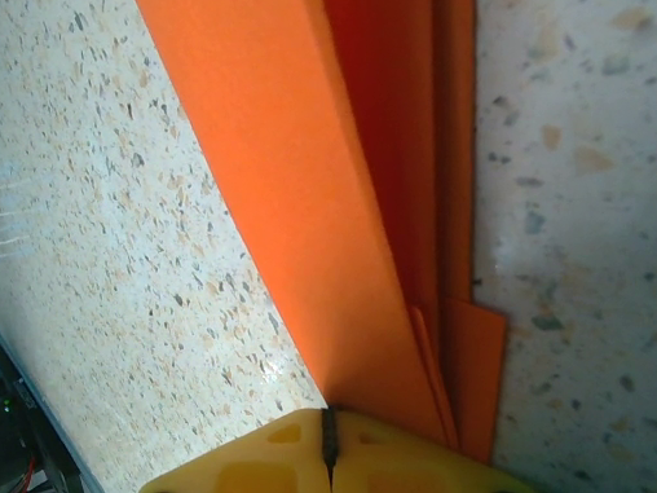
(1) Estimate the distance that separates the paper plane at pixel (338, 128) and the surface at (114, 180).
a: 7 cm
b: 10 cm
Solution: b
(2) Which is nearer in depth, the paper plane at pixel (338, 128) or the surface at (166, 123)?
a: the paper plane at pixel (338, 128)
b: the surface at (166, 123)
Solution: a
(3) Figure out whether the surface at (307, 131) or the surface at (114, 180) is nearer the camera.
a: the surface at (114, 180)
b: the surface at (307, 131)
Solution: b
